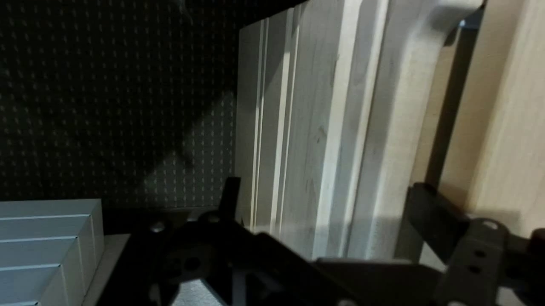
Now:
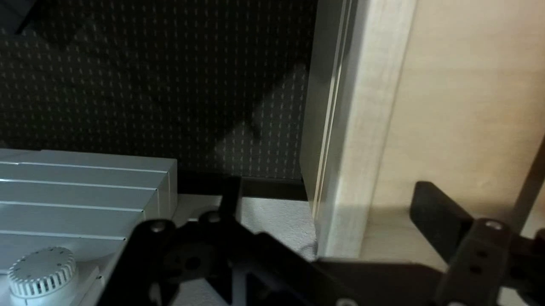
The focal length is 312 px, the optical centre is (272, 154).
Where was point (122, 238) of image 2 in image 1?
[34, 302]
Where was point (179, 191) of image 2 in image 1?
[106, 232]
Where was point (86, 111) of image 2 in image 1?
out of view
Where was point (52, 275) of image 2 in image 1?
out of view
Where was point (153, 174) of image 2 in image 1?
[74, 218]
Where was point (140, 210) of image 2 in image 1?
[56, 264]
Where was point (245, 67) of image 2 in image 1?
[171, 96]
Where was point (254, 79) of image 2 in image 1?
[182, 108]
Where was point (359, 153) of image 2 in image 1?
moved
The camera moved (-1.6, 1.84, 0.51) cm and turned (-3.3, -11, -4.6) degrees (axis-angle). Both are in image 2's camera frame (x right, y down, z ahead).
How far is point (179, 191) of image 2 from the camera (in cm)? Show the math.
Match in image 1: (106, 232)
Lens distortion: small
With the camera's turn undone = (106, 232) rotated by (3.3, 11, 4.6) degrees = (173, 198)
Shift in y = 198 − 191 = 7 px, too small to triangulate
Depth ≈ 86.0 cm
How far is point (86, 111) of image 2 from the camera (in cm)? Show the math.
Match in image 1: out of view, so can't triangulate
Depth ≈ 86.4 cm
